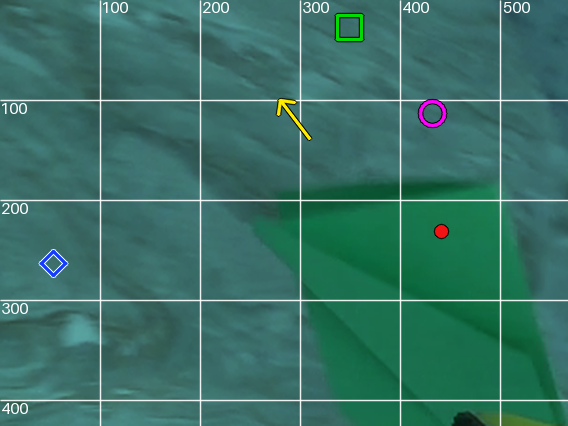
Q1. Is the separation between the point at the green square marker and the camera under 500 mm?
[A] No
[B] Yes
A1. A

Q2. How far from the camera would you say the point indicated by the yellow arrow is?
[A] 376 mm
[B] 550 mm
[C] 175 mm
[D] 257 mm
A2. B

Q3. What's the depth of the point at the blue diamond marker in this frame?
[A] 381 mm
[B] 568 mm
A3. A

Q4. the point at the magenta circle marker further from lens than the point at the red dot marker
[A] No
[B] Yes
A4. B

